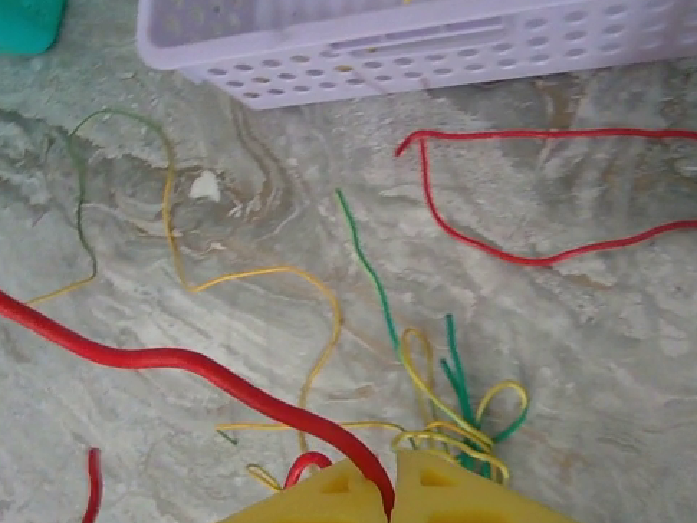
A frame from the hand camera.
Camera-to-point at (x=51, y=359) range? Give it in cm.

35.7

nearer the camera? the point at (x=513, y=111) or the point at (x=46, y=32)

point at (x=513, y=111)

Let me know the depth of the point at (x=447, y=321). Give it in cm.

26.7

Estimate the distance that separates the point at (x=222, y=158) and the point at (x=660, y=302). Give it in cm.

24.3

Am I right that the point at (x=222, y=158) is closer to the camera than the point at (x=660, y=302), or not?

No

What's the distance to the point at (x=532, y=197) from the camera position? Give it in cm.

26.1

